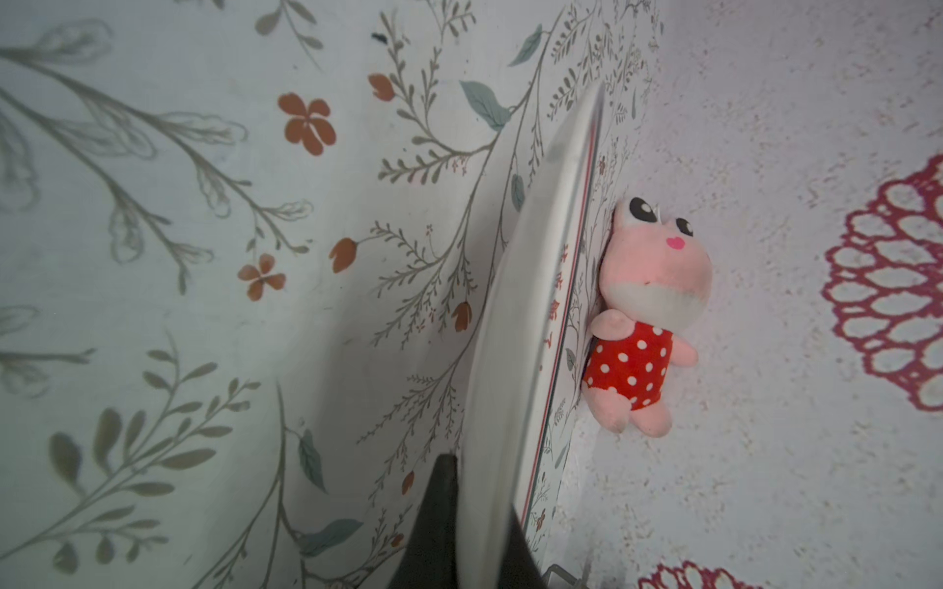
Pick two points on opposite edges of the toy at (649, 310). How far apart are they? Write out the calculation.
Physical span ~ 18.6 cm
Edge pixels: (629, 422), (666, 219)
Apparent span = sqrt((666 - 629)**2 + (422 - 219)**2) = 206 px
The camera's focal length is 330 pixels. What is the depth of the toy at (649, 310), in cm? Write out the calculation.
Depth = focal length * physical span / apparent span = 330 * 18.6 / 206 = 29.8 cm
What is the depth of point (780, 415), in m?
0.30
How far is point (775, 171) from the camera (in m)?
0.33
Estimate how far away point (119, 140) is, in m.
0.07
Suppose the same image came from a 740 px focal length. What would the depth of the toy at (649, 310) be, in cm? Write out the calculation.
Depth = focal length * physical span / apparent span = 740 * 18.6 / 206 = 66.8 cm
